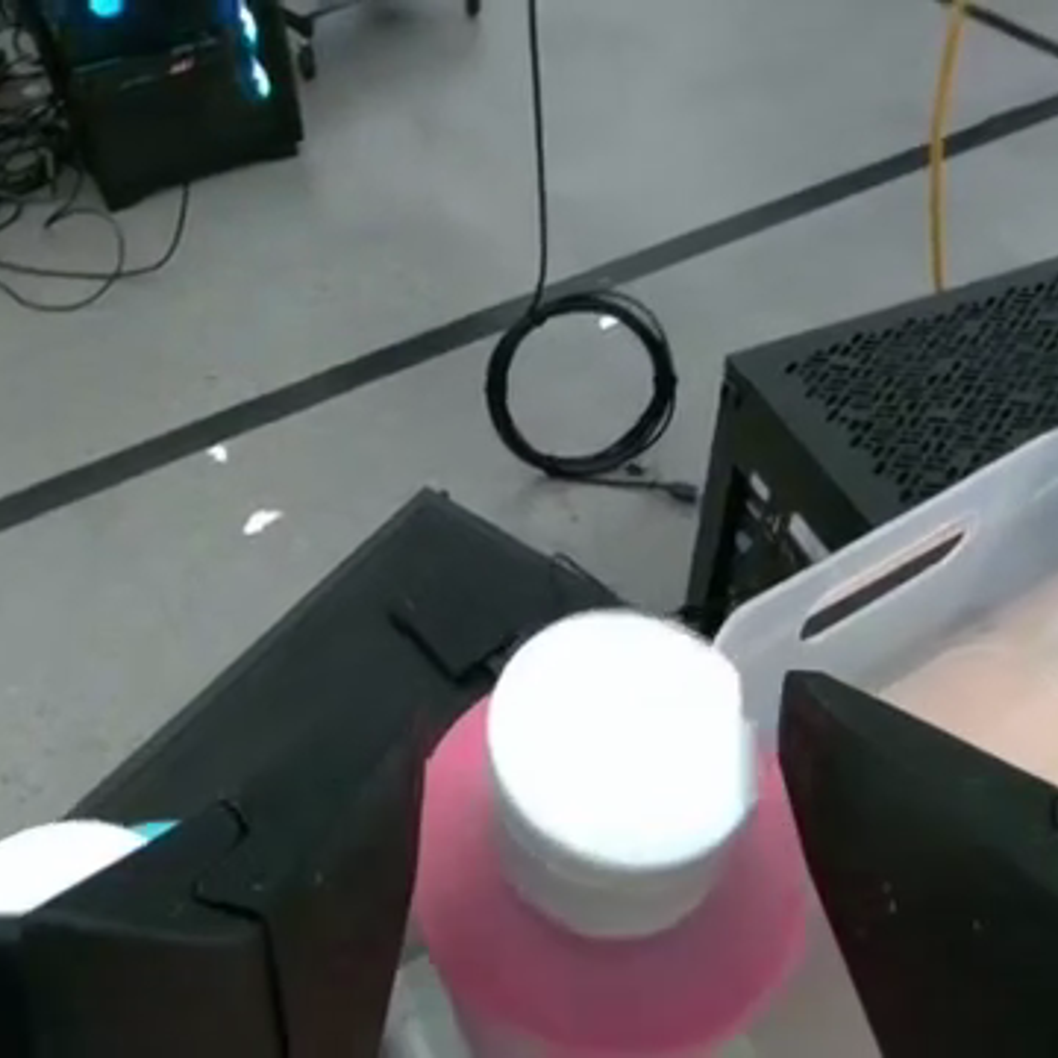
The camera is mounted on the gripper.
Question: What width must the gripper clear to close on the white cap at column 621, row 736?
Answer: Looks like 2.5cm.

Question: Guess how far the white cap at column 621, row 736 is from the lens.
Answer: It's 9.0cm away.

